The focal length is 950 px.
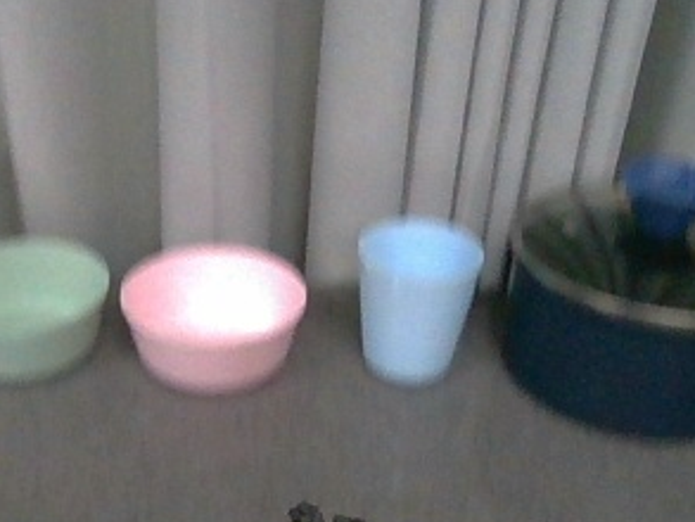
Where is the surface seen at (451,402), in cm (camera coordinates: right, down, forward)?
(6.2, 8.7, 58.7)

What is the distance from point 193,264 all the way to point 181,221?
46mm

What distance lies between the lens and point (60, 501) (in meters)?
0.477

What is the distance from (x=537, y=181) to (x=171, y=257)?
0.259 m

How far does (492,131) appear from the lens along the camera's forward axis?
2.146ft

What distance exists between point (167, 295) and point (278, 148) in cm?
13.4

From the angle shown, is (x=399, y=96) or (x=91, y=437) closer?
(x=91, y=437)

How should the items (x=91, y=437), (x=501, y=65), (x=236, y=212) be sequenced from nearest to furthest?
(x=91, y=437), (x=501, y=65), (x=236, y=212)

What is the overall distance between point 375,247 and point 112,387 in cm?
19.1

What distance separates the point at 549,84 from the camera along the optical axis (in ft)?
2.121

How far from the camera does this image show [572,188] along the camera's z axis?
68.9 cm

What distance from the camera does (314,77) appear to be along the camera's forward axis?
26.28 inches

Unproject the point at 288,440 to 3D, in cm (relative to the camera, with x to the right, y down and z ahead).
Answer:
(-3.5, 10.4, 54.1)

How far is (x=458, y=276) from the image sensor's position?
56.8cm

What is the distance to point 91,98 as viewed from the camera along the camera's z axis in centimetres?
64.3

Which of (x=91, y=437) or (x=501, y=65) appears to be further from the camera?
(x=501, y=65)

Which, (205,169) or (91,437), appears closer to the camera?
(91,437)

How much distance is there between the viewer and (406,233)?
633 mm

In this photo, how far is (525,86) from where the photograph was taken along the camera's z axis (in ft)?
2.100

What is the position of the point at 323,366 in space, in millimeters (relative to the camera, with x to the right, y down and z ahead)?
(-16, 68, 609)

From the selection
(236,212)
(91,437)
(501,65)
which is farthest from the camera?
(236,212)

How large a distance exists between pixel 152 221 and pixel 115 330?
0.114 metres

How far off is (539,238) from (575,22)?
13.9 centimetres
